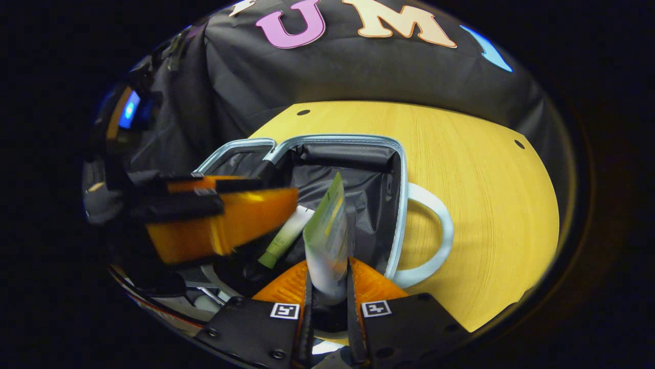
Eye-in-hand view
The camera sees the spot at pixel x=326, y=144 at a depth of 12.0 inches.
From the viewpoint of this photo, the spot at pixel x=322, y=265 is 3.4 inches away.
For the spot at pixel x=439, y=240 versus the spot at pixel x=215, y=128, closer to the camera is the spot at pixel x=439, y=240.
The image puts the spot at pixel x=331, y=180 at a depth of 12.2 inches.
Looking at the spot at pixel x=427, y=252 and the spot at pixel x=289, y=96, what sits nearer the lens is the spot at pixel x=427, y=252.
